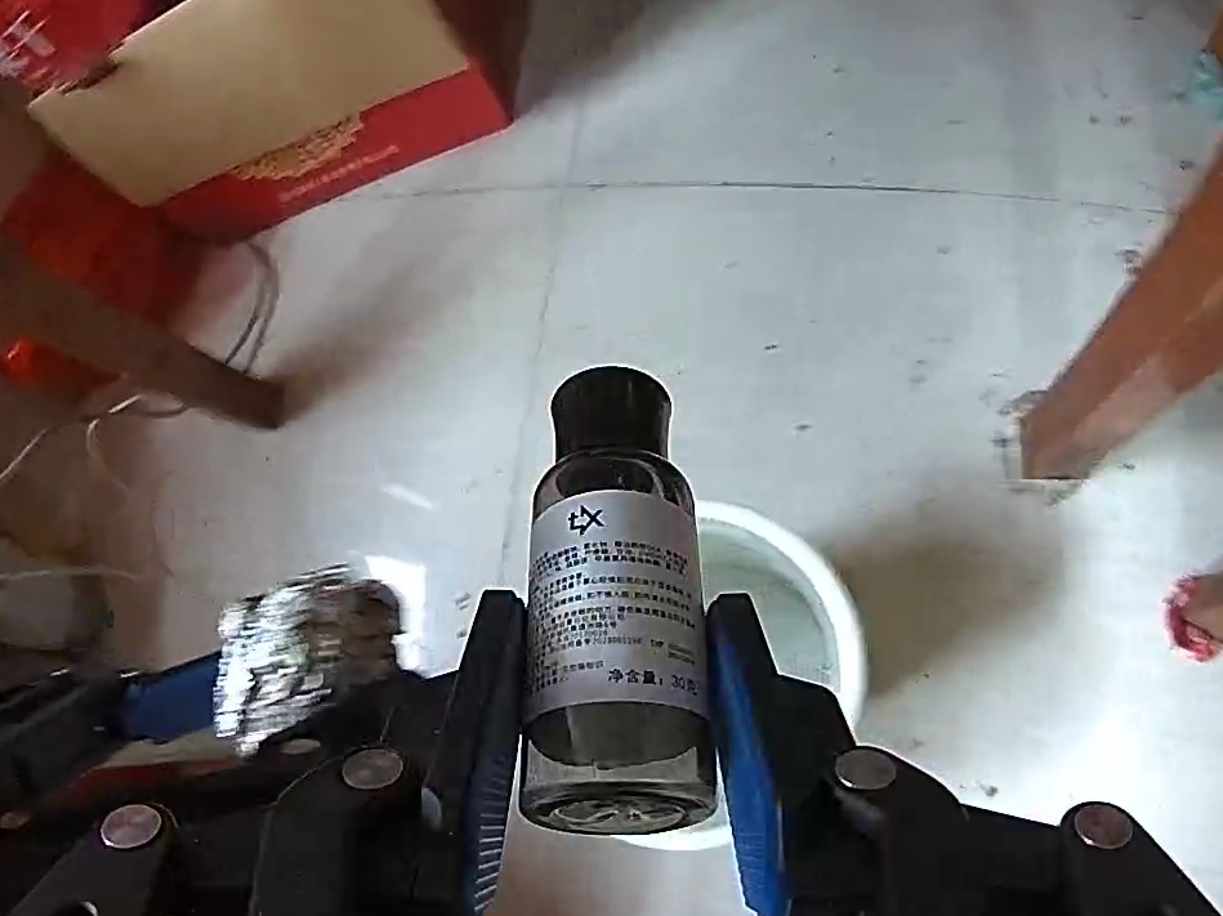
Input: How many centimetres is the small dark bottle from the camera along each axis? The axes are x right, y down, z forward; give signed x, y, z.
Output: (0.1, 3.5, 9.4)
